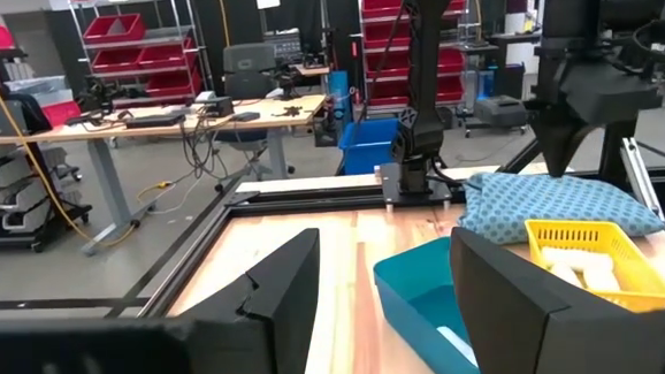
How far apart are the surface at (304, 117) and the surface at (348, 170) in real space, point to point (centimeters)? My estimate is 35 centimetres.
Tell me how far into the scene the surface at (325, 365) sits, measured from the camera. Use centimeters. Estimated at 39 centimetres.
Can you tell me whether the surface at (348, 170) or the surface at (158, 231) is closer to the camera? The surface at (348, 170) is the nearer one.
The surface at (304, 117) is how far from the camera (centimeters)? The surface at (304, 117) sits about 186 centimetres away.
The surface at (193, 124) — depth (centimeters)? It's roughly 194 centimetres from the lens.
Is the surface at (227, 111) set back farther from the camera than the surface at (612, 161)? yes
